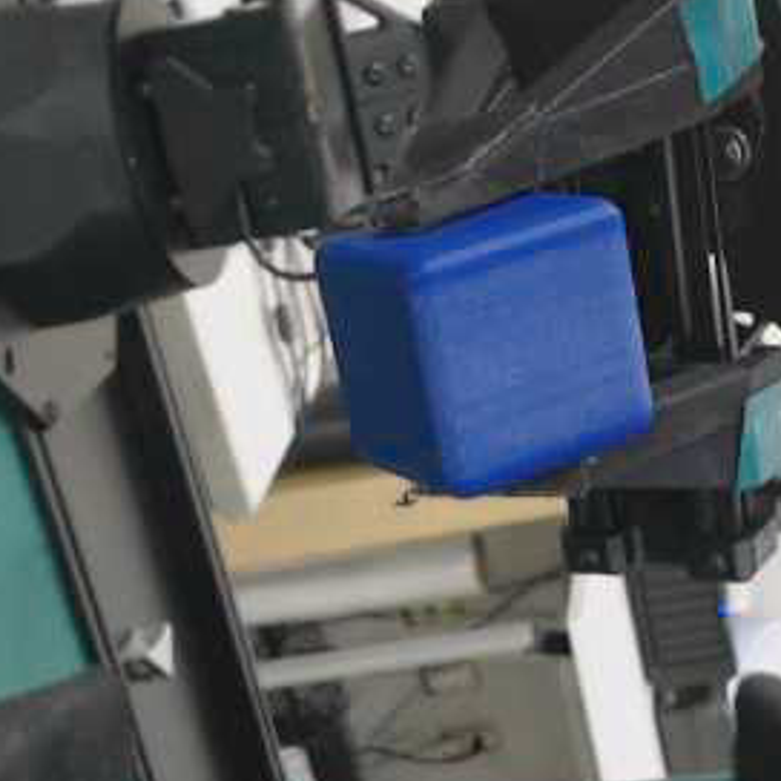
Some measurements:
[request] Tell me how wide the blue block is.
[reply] around 48 mm
